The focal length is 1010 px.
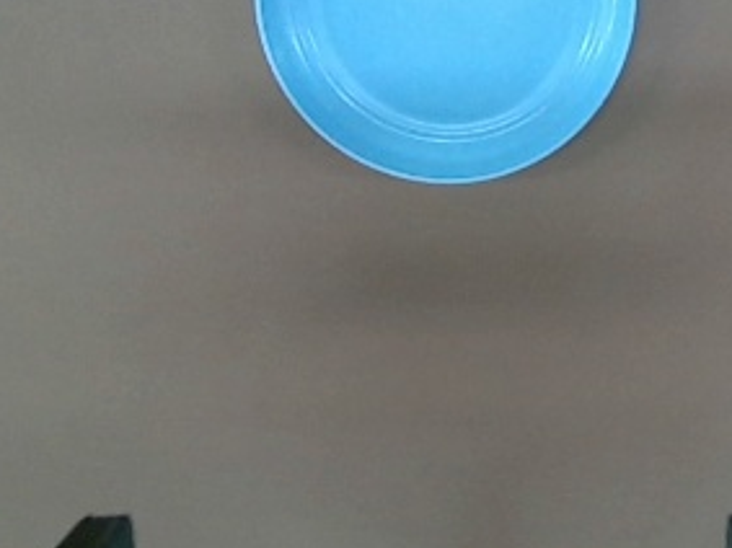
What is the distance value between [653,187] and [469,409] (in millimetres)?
177

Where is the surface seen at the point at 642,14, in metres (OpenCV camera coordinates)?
(0.149, -0.140, 0.517)

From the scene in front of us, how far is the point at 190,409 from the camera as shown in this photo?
2.121ft

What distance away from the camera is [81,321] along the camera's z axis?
2.080ft

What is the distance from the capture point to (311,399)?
0.633m

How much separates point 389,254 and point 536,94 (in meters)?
0.129

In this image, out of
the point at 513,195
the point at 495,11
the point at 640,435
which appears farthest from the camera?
the point at 640,435

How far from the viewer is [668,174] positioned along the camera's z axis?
0.549 m

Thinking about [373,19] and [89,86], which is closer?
[373,19]

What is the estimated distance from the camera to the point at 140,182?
0.595m

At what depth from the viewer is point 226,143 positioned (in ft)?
1.898

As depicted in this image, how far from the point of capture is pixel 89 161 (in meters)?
0.594

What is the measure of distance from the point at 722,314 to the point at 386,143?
0.728ft

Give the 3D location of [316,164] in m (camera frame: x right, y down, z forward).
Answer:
(-0.027, -0.063, 0.576)

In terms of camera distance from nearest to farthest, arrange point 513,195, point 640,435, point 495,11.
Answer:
point 495,11
point 513,195
point 640,435

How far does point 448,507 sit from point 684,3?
0.342 meters

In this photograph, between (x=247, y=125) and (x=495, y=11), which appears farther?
(x=247, y=125)

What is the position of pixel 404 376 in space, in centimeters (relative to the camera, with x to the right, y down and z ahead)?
(2.5, 6.0, 61.8)

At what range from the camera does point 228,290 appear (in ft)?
2.010

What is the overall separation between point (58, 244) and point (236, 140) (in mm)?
127

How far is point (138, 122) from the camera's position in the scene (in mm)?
582

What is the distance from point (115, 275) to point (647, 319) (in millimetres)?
316

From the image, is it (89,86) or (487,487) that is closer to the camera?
(89,86)
